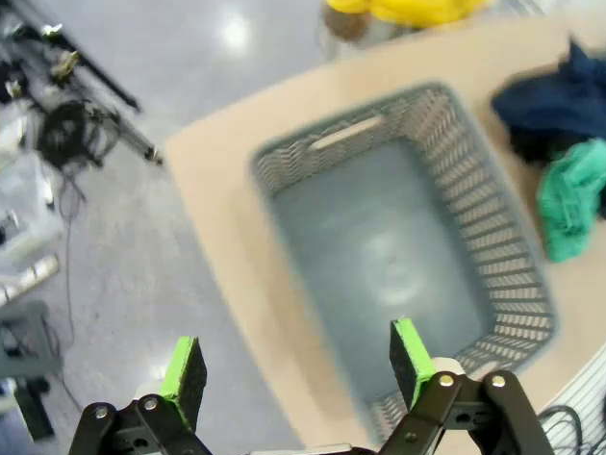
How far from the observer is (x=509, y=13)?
1.436 meters

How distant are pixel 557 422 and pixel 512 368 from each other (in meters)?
0.461

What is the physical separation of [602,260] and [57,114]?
2.062m

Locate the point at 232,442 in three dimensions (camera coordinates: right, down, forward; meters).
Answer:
(-0.281, 0.853, 1.174)

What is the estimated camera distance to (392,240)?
413 millimetres

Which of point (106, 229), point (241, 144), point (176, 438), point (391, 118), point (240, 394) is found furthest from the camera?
point (106, 229)

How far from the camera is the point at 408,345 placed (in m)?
0.114

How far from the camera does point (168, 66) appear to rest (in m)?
1.426

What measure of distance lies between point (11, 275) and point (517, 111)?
198.6 cm

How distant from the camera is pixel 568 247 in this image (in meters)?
0.372

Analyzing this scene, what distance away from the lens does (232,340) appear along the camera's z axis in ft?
4.075

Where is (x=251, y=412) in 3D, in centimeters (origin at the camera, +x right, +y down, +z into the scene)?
(-19.8, 70.8, 119.6)

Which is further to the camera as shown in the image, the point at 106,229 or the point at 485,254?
the point at 106,229

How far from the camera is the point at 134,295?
4.161 ft

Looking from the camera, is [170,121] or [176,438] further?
[170,121]

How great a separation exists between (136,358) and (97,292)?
0.319m

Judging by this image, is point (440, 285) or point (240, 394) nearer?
point (440, 285)

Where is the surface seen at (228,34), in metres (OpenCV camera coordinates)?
(-0.354, -0.920, 1.452)

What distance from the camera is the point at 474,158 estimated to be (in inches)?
12.73

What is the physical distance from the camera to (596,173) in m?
0.325

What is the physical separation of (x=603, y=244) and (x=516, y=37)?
39.0 cm

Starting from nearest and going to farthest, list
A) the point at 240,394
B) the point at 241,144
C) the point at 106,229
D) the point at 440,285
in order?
the point at 440,285, the point at 241,144, the point at 240,394, the point at 106,229

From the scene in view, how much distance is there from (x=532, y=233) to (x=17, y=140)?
197.1cm
